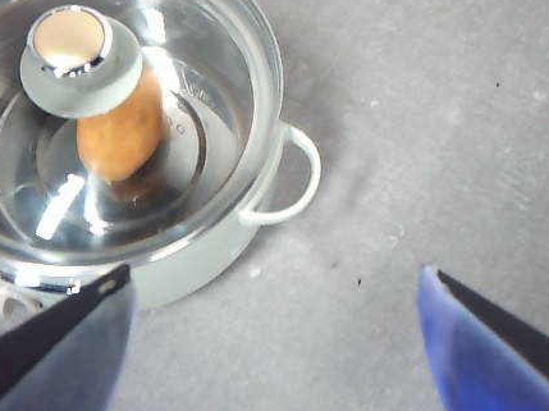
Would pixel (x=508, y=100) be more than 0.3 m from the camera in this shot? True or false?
true
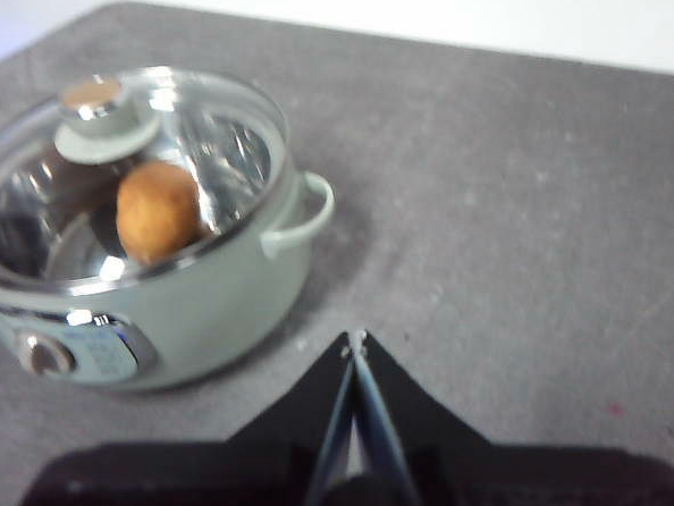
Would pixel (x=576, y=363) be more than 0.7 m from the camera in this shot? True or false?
false
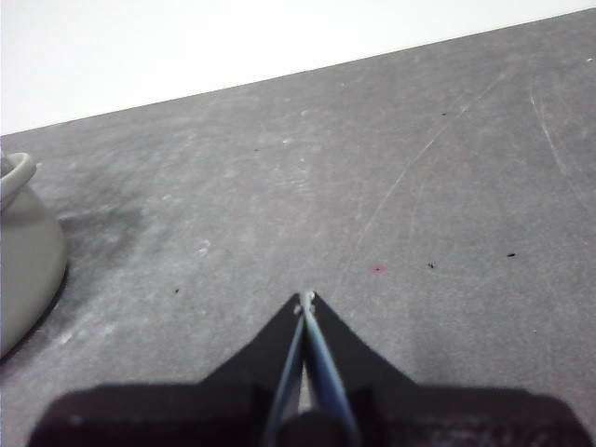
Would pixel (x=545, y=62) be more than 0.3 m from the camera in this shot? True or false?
true
